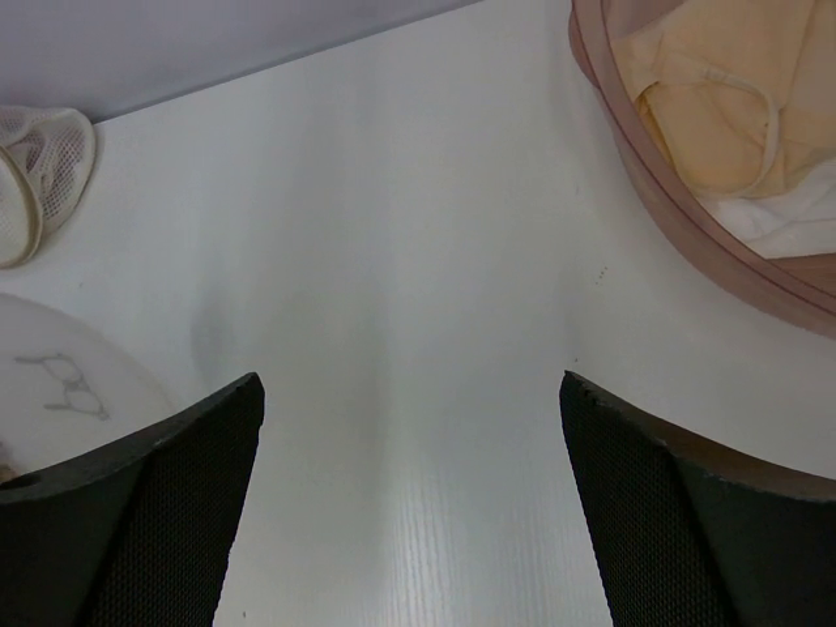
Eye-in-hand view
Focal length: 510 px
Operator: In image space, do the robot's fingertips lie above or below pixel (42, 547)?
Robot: above
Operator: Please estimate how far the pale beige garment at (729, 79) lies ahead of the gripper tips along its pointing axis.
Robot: ~8.6 inches
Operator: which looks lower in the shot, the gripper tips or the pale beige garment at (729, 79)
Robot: the gripper tips
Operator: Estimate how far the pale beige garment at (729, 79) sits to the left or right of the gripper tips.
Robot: 7.5 inches to the right
